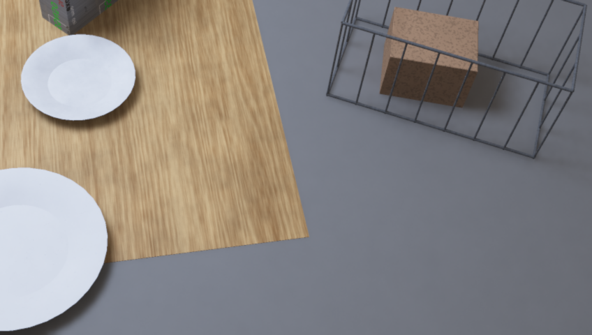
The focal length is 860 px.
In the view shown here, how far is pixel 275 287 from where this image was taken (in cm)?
113.8

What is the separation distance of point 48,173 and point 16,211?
6.7cm

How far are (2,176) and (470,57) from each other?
2.277ft

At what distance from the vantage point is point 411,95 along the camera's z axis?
133.8cm

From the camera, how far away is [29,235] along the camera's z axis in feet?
3.735

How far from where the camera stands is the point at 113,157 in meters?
1.226

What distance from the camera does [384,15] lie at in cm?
144.2

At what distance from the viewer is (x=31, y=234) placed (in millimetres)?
1139

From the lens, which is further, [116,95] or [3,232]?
[116,95]

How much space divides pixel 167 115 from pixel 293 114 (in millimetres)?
188

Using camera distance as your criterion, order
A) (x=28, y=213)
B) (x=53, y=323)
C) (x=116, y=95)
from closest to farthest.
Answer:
(x=53, y=323) < (x=28, y=213) < (x=116, y=95)

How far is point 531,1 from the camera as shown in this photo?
4.921 feet

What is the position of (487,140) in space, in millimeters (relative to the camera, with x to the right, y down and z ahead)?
(293, -41, 1315)

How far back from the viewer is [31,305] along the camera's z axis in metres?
1.077

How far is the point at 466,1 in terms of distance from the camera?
1483 mm

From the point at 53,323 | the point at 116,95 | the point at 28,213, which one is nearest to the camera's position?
the point at 53,323

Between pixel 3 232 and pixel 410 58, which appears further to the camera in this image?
pixel 410 58

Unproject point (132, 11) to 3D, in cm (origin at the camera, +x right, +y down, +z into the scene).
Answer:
(-26.3, -25.1, 138.7)

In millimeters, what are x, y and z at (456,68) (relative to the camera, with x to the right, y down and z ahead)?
(237, -147, 1274)

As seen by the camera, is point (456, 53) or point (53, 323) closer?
point (53, 323)

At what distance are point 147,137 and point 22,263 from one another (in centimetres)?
25.7

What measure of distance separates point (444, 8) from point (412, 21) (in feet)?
0.568

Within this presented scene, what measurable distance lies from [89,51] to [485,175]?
2.059 ft
